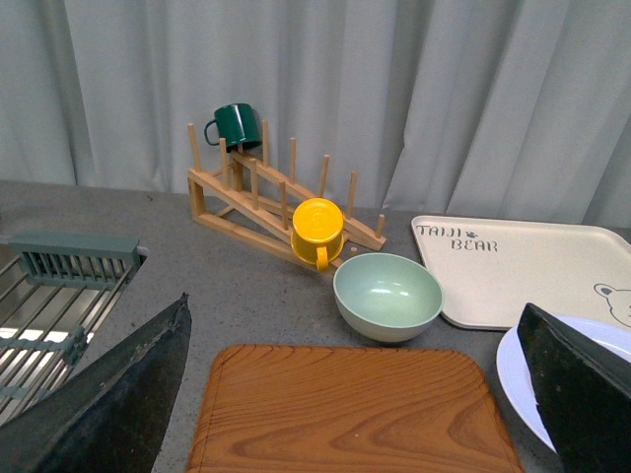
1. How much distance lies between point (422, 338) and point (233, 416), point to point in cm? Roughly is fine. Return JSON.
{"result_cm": 25}
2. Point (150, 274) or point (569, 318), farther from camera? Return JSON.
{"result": "point (150, 274)"}
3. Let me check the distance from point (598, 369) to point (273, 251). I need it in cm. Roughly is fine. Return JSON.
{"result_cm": 57}
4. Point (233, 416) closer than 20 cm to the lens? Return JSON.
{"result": false}
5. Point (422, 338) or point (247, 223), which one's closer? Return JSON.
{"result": "point (422, 338)"}
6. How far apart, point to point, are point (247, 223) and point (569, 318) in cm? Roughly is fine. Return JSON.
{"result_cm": 50}
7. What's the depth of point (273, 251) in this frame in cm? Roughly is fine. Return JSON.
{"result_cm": 63}
